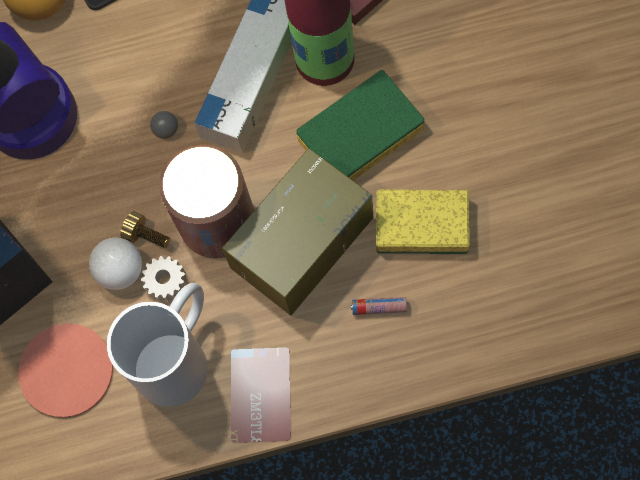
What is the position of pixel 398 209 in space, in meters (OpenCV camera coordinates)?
(0.073, -0.028, 1.175)

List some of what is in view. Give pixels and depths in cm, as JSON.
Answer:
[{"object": "can", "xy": [205, 197], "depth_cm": 109.9}, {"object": "sponge", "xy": [362, 126], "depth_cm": 120.3}]

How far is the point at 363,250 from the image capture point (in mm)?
1190

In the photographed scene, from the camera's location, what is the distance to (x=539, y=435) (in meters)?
1.839

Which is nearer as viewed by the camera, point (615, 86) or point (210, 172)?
point (210, 172)

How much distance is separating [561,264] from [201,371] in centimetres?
34.6

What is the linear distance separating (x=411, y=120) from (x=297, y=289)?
203 mm

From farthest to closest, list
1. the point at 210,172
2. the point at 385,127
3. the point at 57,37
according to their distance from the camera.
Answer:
the point at 57,37, the point at 385,127, the point at 210,172

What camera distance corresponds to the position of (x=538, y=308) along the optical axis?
1.163 m

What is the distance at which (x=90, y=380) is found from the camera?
116.4cm

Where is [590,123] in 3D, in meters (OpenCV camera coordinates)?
(0.260, -0.112, 1.216)

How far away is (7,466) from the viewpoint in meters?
1.148

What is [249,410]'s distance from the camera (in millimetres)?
1149

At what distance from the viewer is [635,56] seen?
48.61 inches

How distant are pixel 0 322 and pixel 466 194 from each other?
0.452 m

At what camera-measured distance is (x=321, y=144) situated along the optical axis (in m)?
1.200

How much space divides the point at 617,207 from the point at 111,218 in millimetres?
481
